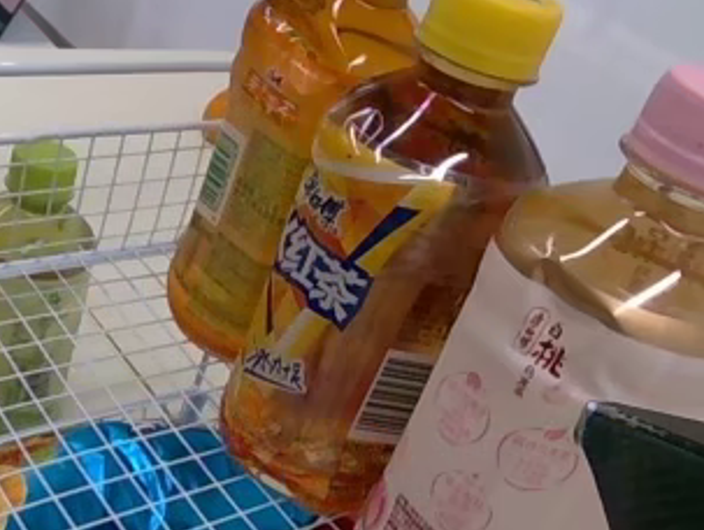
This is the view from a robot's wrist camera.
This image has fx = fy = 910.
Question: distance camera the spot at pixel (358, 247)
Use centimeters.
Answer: Roughly 24.3 centimeters.

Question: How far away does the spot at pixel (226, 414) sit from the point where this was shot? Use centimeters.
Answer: 30.5 centimeters.

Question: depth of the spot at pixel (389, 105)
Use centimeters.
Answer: Roughly 24.5 centimeters.

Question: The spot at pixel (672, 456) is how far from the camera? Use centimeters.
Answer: Estimated at 9.0 centimeters.

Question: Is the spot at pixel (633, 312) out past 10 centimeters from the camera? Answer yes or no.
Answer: yes

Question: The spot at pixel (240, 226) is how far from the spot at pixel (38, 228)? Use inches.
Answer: Just about 5.6 inches.

